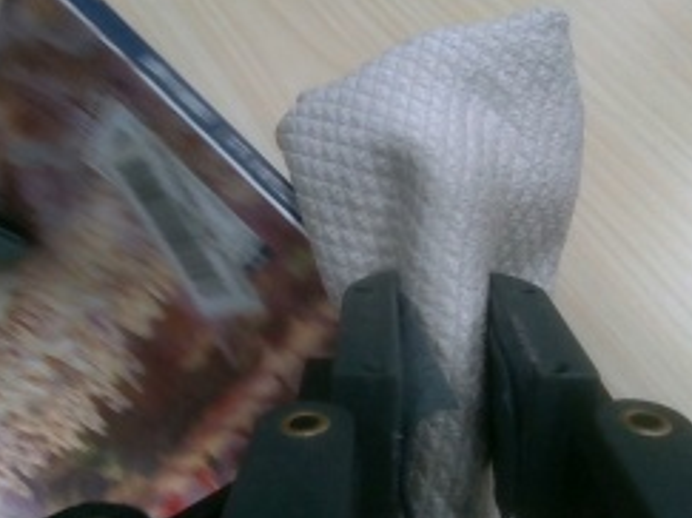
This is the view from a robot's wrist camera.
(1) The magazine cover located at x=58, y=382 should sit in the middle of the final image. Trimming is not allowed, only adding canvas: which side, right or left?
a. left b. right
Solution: a
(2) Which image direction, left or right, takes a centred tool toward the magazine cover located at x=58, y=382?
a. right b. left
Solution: b
